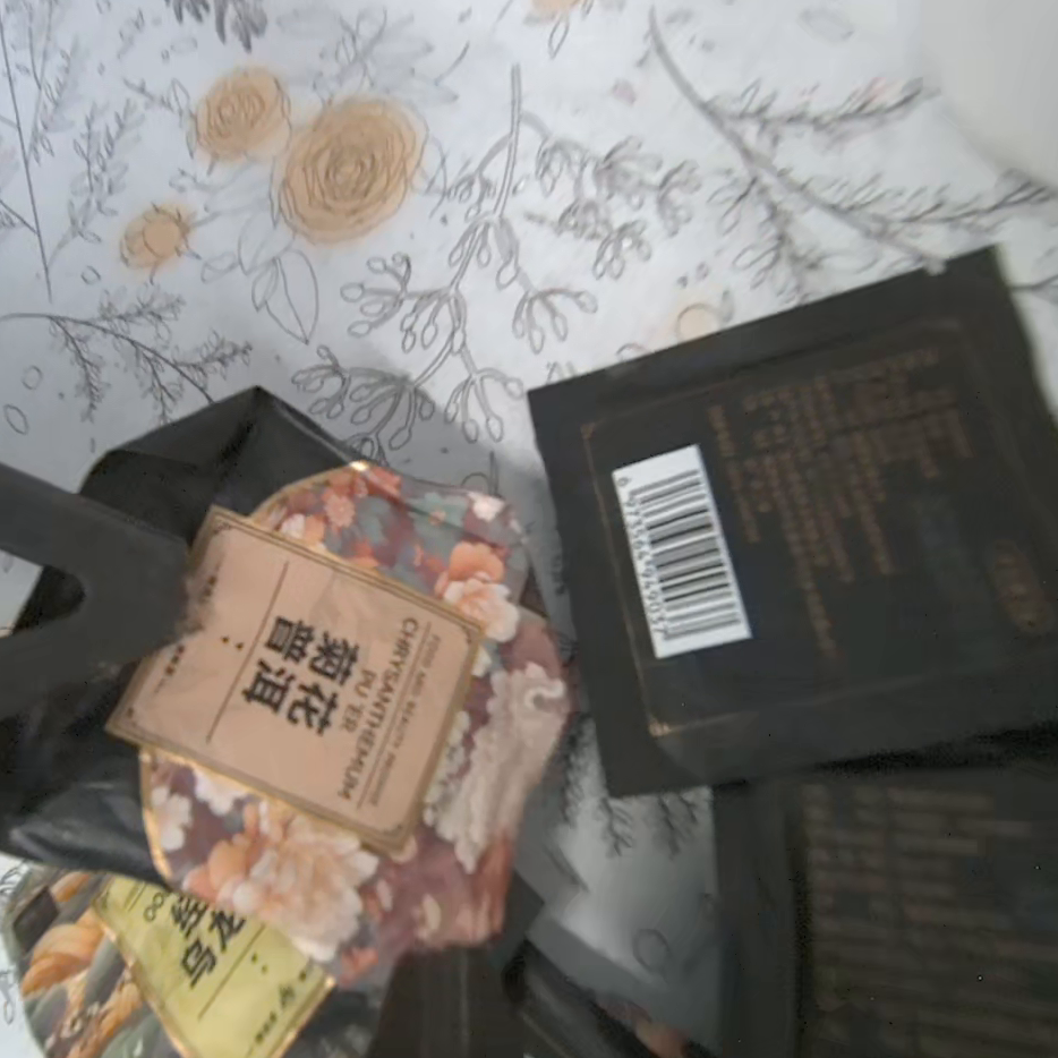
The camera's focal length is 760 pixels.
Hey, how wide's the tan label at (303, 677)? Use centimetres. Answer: Approximately 4.7 centimetres.
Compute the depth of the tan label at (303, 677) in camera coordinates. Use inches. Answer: Approximately 4.9 inches.
